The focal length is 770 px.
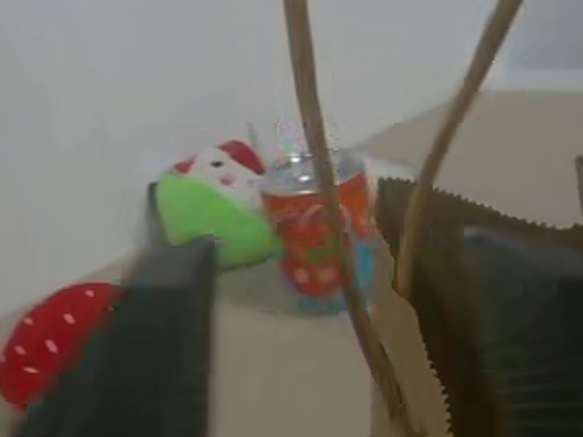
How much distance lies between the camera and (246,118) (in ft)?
2.23

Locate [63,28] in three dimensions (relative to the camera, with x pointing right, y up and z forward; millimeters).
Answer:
(-167, 139, 566)

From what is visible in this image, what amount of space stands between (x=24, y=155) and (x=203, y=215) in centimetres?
13.9

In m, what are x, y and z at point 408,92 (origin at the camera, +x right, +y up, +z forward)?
(0.121, 0.131, 0.812)

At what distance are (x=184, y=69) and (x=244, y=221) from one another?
168 millimetres

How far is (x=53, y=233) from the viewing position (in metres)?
0.57

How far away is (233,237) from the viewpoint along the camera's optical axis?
1.755ft

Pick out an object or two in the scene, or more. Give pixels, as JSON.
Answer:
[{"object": "cord handle", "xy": [424, 119]}]

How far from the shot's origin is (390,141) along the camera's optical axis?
755mm

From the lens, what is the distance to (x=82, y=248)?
1.937 feet

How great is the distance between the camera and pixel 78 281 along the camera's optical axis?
0.59 metres

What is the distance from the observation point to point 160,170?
62.7cm

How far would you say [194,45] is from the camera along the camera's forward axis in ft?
2.09

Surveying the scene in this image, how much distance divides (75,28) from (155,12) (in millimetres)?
70

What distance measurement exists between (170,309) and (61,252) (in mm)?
526
